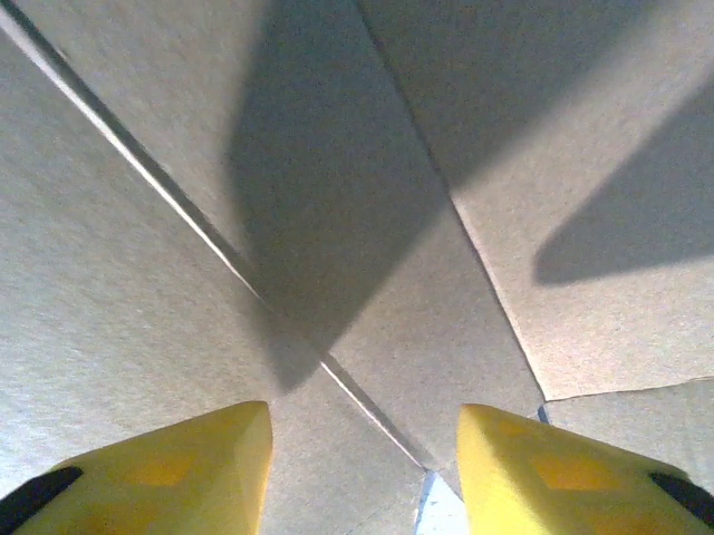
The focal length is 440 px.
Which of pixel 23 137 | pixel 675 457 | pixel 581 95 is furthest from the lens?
pixel 675 457

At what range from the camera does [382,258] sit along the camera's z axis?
9.4cm

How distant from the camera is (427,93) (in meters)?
0.080

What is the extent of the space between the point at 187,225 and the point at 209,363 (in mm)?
31

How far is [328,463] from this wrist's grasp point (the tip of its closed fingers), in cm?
3.2

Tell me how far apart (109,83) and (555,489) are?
86 mm

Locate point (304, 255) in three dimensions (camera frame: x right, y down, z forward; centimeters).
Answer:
(-1.1, -0.2, 8.7)

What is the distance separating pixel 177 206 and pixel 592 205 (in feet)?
0.312

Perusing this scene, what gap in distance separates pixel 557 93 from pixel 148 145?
3.11 inches

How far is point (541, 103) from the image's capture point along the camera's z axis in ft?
0.292

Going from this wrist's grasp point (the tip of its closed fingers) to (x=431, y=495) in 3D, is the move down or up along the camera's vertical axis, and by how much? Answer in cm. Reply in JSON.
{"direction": "down", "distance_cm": 4.0}

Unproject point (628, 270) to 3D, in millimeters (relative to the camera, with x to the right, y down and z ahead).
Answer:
(77, 1, 122)

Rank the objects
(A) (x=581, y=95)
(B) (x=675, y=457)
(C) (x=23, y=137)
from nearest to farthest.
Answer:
(C) (x=23, y=137) < (A) (x=581, y=95) < (B) (x=675, y=457)

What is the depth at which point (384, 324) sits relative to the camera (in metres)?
0.102

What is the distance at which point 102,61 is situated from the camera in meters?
0.062

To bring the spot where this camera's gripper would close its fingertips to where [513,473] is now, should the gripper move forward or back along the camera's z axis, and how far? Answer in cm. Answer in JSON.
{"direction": "back", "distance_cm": 3.1}

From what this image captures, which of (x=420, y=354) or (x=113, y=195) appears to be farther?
(x=420, y=354)

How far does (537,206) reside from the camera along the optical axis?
0.332ft

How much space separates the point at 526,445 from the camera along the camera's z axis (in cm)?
7.0

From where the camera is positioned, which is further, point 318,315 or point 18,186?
point 318,315

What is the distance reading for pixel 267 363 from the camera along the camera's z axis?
0.314 feet

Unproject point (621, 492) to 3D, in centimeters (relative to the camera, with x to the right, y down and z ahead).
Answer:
(3.6, 3.0, 5.8)

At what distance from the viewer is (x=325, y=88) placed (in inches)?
2.92

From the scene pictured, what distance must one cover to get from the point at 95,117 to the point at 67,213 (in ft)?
0.053

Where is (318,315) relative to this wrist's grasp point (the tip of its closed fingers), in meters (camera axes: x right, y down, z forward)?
(-0.010, -0.024, 0.002)

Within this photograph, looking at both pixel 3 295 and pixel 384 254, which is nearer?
pixel 3 295

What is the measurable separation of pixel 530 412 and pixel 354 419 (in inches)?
2.56
